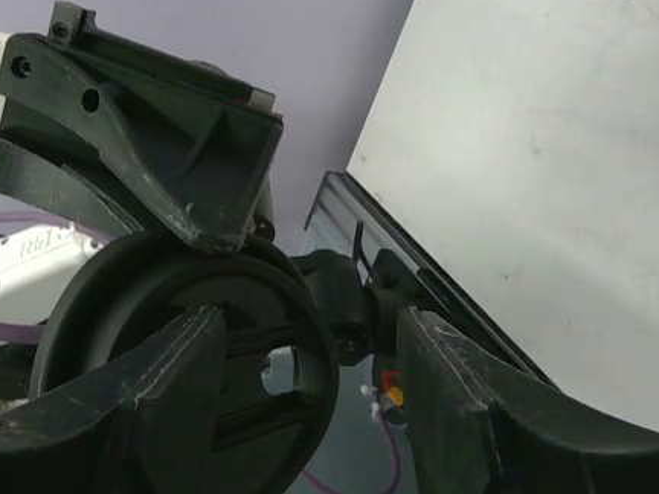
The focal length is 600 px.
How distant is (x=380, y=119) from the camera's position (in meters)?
0.722

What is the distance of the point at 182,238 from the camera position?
0.519ft

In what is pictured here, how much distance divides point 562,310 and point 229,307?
34.8 cm

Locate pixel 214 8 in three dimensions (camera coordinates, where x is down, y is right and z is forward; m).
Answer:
(-0.268, -0.129, 0.656)

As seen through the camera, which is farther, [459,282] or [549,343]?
[459,282]

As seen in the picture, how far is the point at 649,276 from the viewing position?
1.288 ft

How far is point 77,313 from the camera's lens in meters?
0.147

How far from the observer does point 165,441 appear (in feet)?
0.298

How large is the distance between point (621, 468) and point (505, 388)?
4.7 centimetres

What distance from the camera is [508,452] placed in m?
0.068

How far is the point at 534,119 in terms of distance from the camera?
50.1 cm

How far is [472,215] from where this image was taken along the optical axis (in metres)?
0.552

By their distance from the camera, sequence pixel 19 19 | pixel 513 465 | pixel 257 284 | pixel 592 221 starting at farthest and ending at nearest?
pixel 19 19 > pixel 592 221 > pixel 257 284 > pixel 513 465

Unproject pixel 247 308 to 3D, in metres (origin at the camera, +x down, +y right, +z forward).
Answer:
(0.017, -0.023, 0.170)

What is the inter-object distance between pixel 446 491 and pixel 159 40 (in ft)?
2.131

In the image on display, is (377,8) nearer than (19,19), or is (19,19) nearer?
(19,19)

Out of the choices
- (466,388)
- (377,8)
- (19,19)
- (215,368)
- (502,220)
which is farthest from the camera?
(377,8)

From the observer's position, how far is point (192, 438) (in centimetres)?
11.1

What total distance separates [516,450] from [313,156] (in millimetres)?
742

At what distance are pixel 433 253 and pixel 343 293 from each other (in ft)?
0.421

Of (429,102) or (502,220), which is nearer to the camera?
(502,220)

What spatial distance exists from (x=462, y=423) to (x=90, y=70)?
0.604 ft

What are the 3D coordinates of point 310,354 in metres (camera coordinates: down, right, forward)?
(0.032, -0.006, 0.181)
